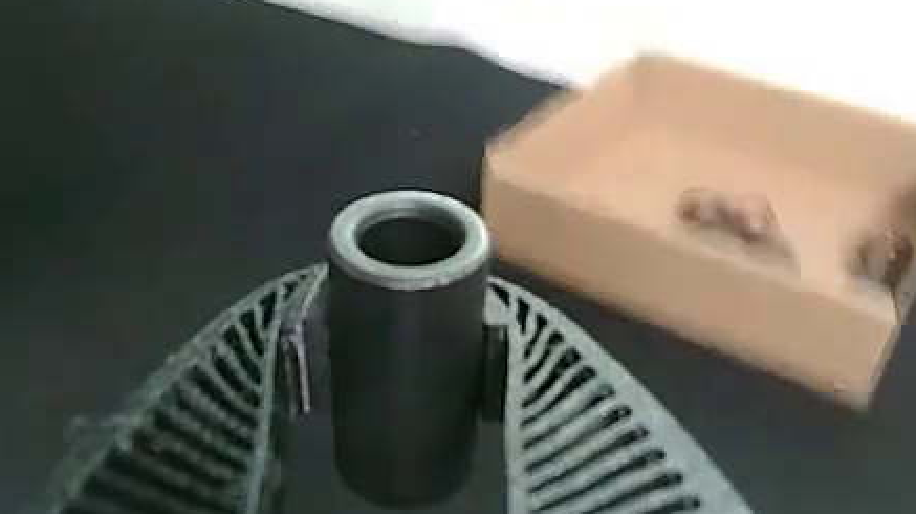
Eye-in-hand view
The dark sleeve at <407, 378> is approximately 2 cm in width.
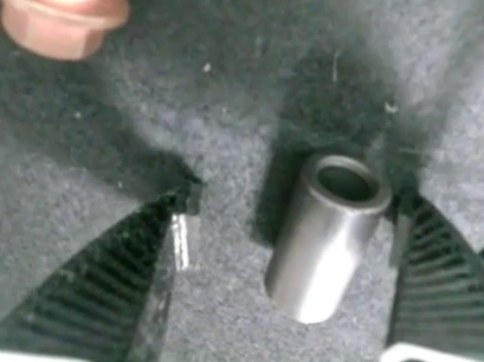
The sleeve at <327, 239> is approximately 2 cm in width.
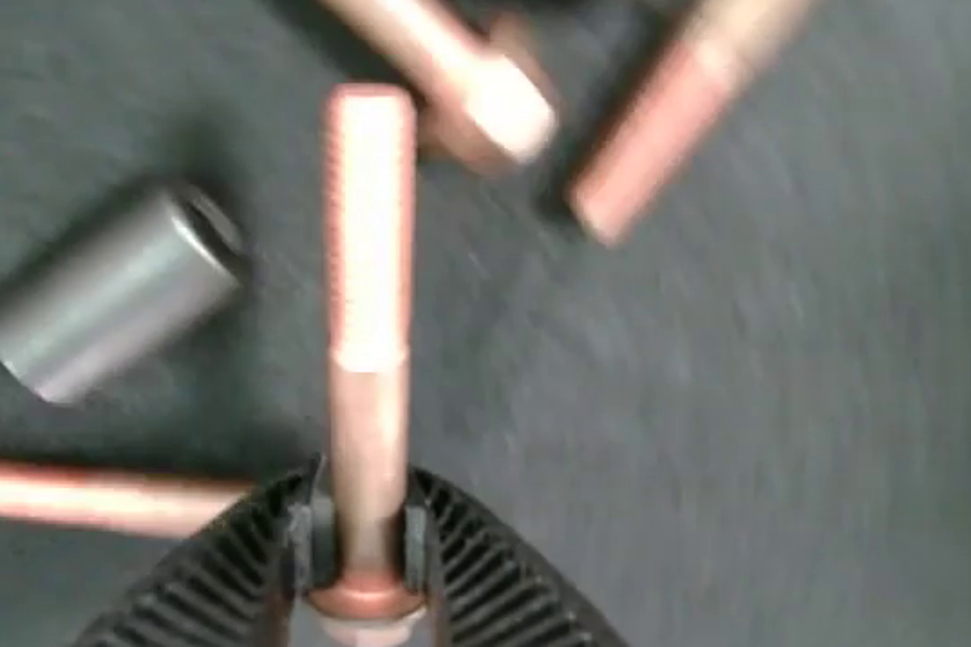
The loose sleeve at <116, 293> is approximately 2 cm in width.
